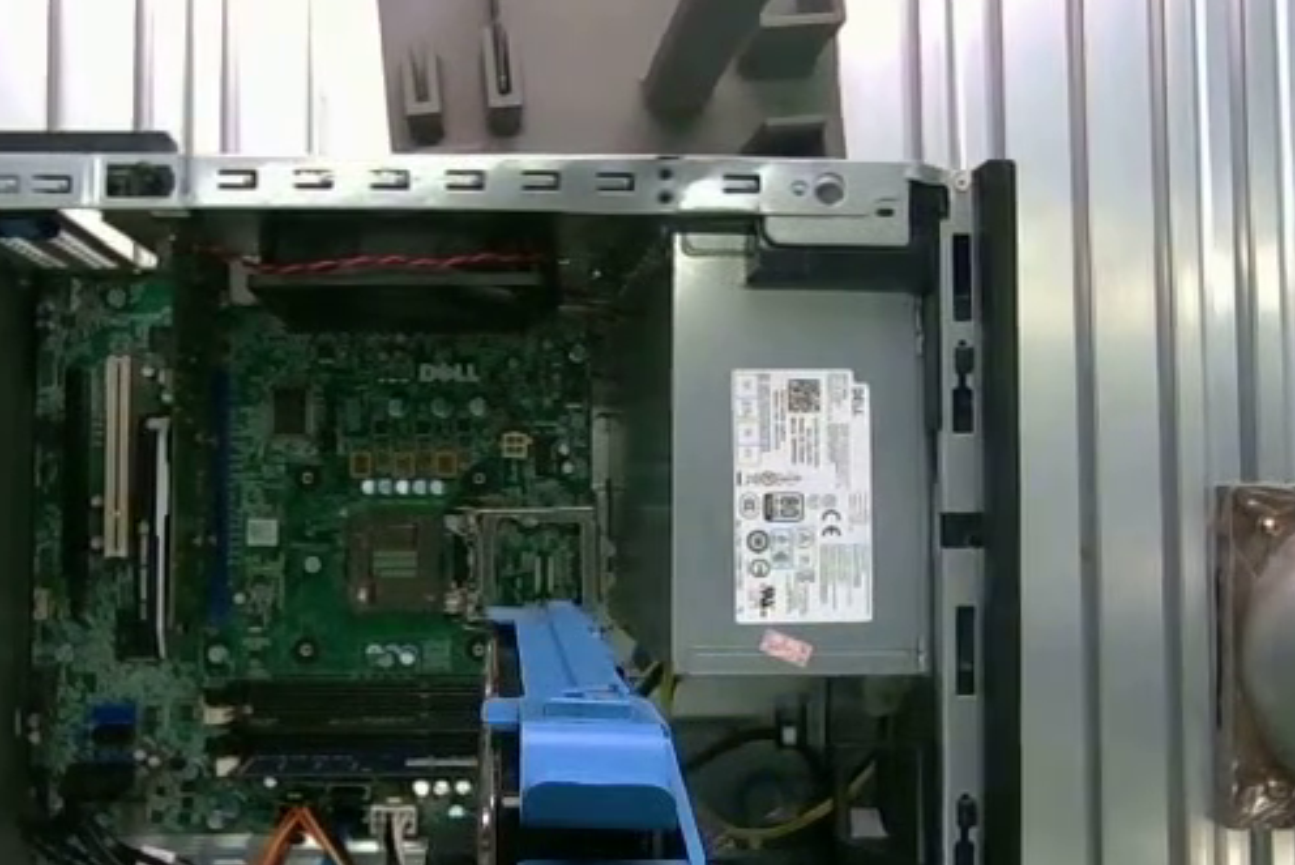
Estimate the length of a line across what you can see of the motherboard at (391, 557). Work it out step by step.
True size ~ 24.6 cm
Edges: (35, 549), (602, 562)
Size in pixels = sqrt((602 - 35)**2 + (562 - 549)**2) = 567 px
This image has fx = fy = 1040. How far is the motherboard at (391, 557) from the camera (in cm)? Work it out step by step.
Depth = focal length * true size / size in pixels = 1040 * 24.6 / 567 = 45.1 cm
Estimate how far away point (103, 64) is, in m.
0.475
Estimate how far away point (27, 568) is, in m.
0.443
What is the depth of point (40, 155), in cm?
29.8
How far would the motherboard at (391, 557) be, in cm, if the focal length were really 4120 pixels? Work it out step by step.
Depth = focal length * true size / size in pixels = 4120 * 24.6 / 567 = 178.8 cm
